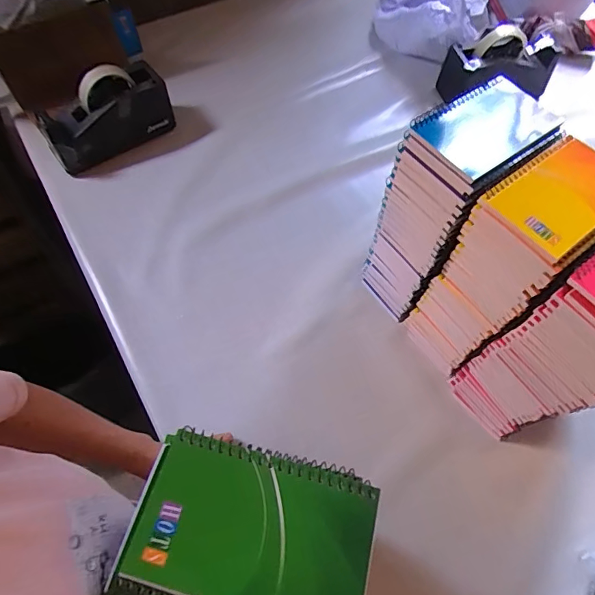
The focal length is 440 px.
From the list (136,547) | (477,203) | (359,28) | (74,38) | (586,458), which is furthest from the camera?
(359,28)

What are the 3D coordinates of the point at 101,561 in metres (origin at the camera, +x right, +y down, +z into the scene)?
(-0.120, 0.162, 0.267)

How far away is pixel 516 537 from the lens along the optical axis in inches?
20.01

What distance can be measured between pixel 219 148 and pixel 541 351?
582 mm

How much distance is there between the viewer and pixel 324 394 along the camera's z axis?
56.5 centimetres

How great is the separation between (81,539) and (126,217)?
1.748 feet

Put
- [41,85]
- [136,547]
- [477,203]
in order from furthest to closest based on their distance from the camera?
[41,85] → [477,203] → [136,547]

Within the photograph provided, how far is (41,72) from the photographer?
74.7cm

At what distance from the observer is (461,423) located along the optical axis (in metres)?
0.564

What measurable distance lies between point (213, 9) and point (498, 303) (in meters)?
0.846

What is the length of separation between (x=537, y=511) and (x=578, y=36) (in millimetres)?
882

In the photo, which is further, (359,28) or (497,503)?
(359,28)

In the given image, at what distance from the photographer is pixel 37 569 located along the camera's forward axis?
0.233 m

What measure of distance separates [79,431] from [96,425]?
16 millimetres

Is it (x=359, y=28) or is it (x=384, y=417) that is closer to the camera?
(x=384, y=417)

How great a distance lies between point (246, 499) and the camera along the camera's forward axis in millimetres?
261

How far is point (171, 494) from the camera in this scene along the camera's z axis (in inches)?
10.18

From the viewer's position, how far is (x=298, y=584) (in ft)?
0.785

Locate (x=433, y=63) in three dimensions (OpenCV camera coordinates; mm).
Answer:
(254, -435, 814)

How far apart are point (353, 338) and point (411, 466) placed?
0.571 ft

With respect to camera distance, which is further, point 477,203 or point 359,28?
point 359,28

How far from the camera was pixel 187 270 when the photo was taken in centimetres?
65.6

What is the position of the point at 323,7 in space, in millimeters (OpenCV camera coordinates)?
(55, -604, 909)
